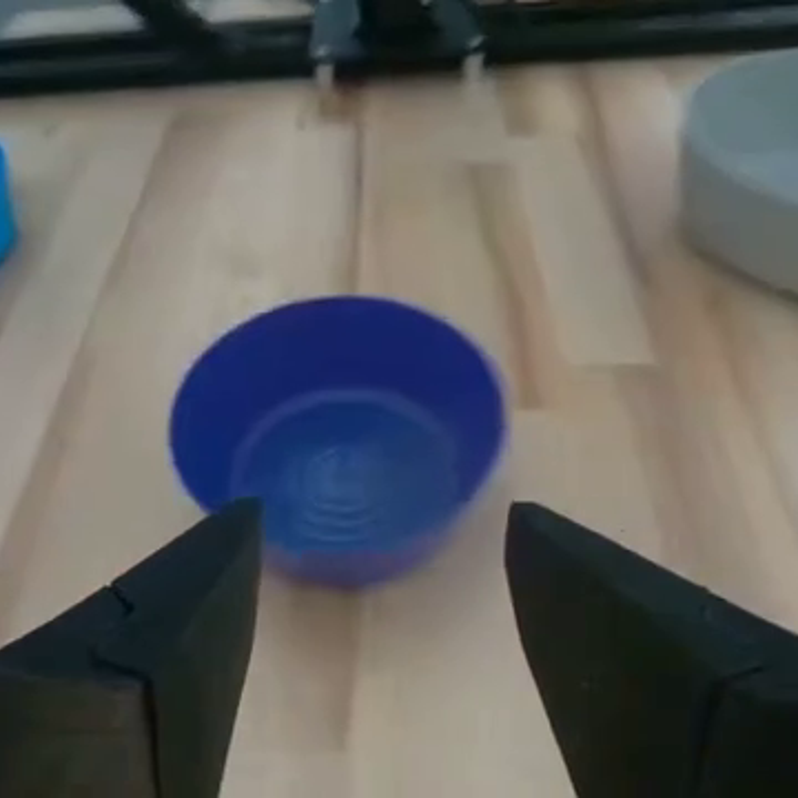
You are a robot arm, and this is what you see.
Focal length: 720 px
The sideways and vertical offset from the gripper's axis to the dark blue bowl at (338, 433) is 1 cm left and 6 cm down.
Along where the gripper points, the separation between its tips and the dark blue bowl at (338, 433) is 19 cm.
